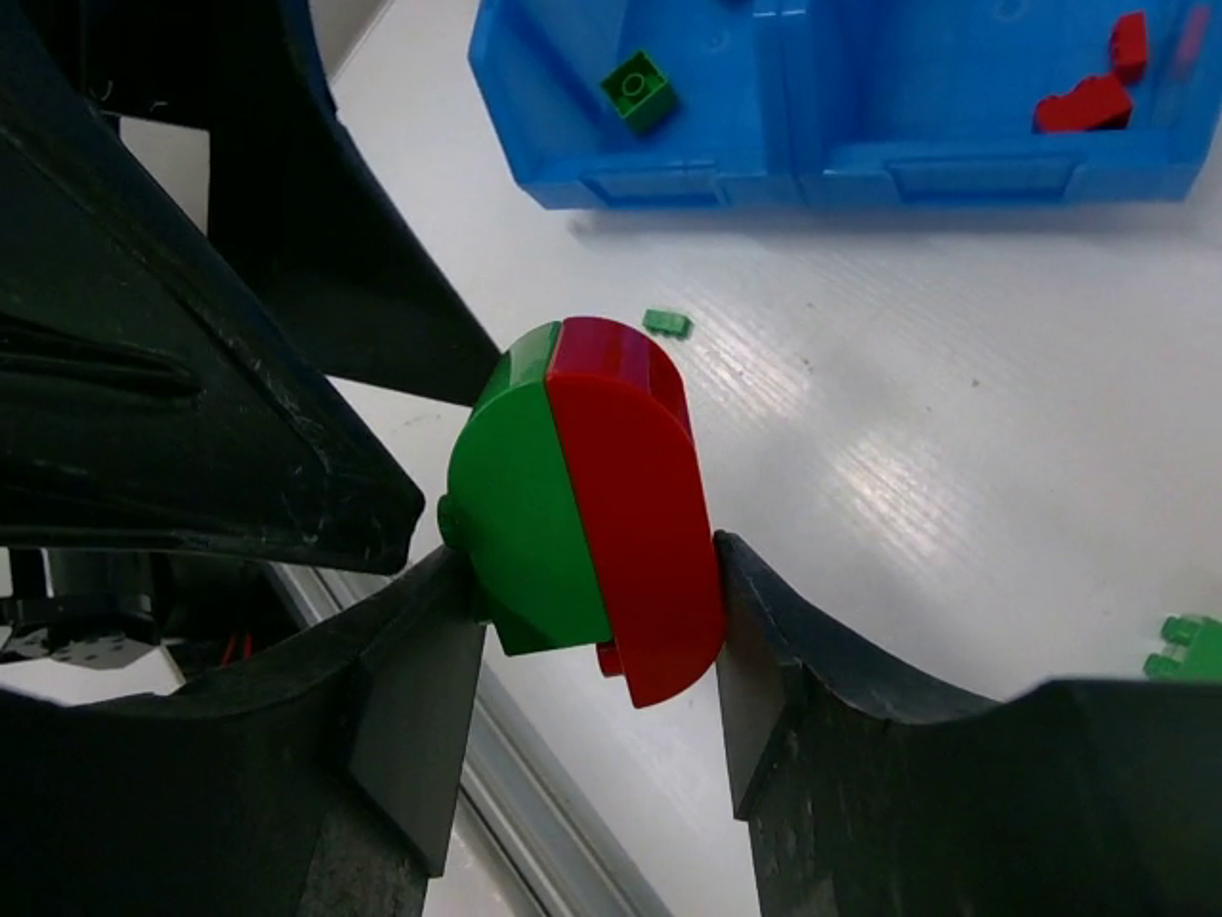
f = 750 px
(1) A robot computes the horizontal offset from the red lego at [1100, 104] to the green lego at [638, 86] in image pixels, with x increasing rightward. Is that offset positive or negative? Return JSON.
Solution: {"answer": "negative"}
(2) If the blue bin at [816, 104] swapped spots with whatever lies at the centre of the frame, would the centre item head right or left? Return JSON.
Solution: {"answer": "right"}
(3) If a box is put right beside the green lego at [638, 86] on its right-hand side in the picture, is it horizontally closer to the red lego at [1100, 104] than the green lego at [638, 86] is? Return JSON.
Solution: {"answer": "yes"}
